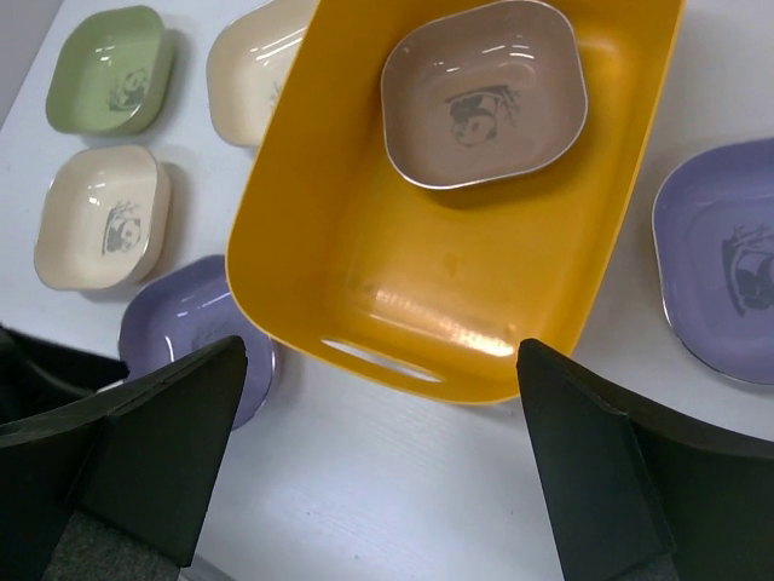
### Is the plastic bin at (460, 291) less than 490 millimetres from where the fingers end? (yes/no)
yes

